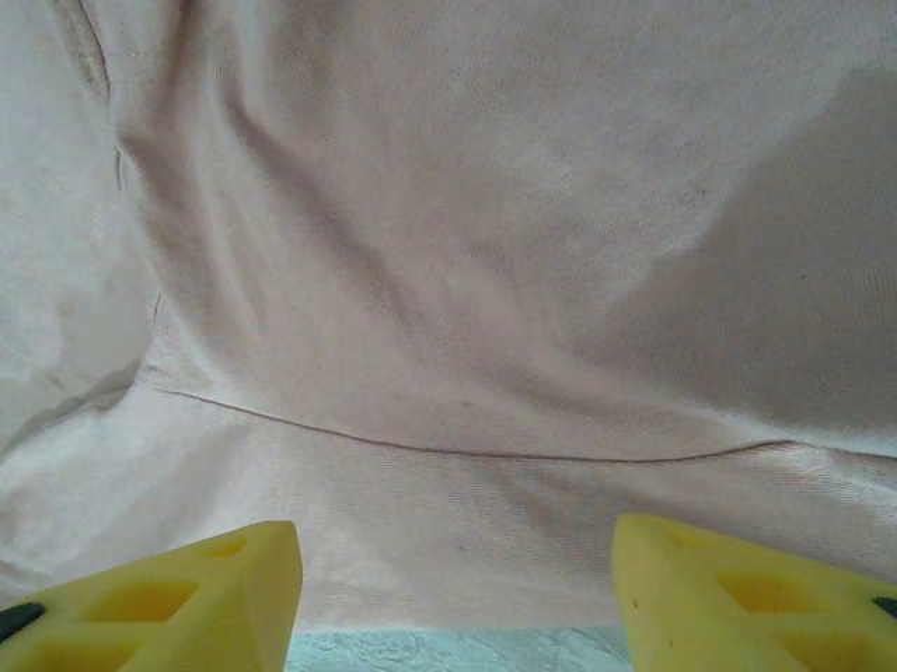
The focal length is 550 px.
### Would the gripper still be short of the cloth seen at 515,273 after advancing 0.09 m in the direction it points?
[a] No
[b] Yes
[a] No

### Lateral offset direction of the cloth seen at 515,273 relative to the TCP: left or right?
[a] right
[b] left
[a] right

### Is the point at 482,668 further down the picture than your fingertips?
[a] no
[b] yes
[b] yes

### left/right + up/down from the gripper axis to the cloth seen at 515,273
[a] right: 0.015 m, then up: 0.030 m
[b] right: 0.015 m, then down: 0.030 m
[a] right: 0.015 m, then up: 0.030 m

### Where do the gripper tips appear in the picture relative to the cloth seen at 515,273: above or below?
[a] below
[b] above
[a] below

